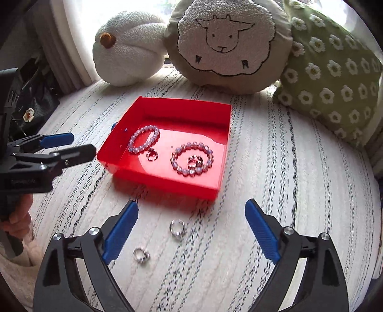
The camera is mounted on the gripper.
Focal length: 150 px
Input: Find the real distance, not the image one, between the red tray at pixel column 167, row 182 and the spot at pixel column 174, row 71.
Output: 46.9cm or so.
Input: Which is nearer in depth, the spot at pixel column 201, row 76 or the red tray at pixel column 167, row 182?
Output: The red tray at pixel column 167, row 182, I think.
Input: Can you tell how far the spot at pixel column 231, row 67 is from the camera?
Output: I'd estimate 30.0cm.
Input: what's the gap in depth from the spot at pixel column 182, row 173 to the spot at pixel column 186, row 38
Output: Around 3.9cm deeper.
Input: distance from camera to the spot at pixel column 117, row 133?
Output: 24.7cm.
